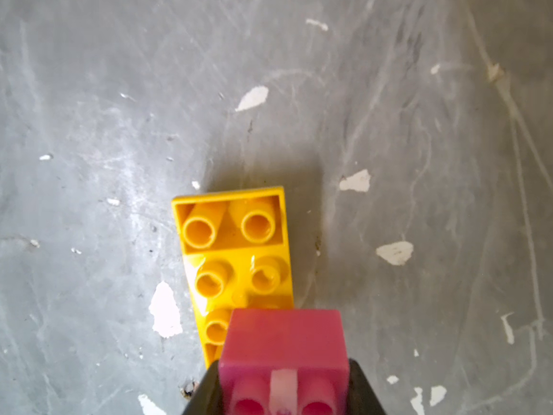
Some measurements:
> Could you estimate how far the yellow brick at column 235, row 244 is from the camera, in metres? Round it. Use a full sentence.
The range from the camera to the yellow brick at column 235, row 244 is 0.10 m.
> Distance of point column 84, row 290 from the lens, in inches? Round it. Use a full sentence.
From the viewpoint of this photo, point column 84, row 290 is 5 in away.
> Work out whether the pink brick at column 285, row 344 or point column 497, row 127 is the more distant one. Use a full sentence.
Comparing point column 497, row 127 and the pink brick at column 285, row 344, the more distant object is point column 497, row 127.
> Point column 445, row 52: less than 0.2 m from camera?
Yes
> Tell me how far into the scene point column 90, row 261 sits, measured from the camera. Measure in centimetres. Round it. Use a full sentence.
Point column 90, row 261 is at a depth of 12 cm.
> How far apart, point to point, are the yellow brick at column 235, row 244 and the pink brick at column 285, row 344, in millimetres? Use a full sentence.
The distance separating the yellow brick at column 235, row 244 and the pink brick at column 285, row 344 is roughly 30 mm.
